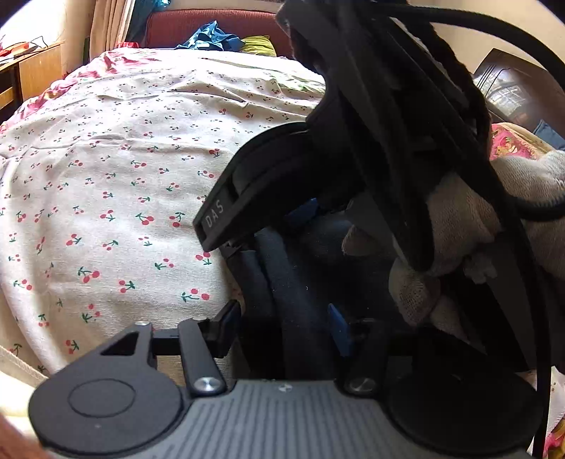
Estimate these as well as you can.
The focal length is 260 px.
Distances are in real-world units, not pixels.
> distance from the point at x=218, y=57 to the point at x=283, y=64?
257 millimeters
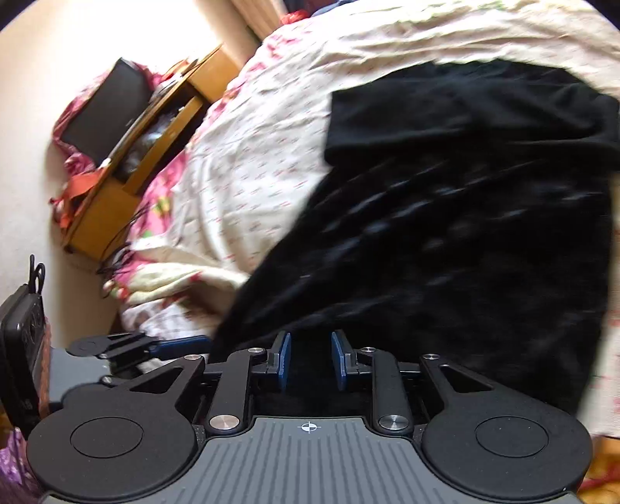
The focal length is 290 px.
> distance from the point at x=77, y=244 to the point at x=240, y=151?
1027 millimeters
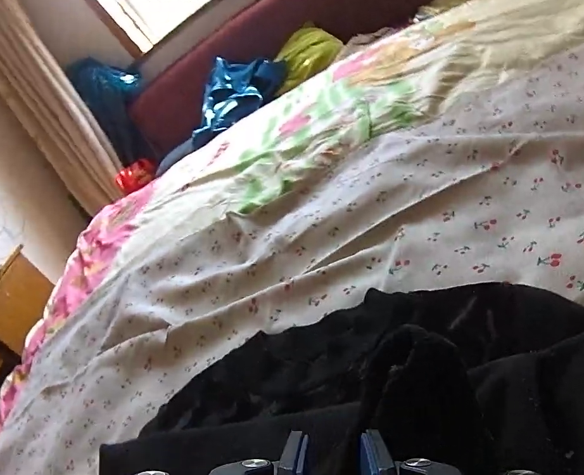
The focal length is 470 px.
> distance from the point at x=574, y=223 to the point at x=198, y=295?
407 millimeters
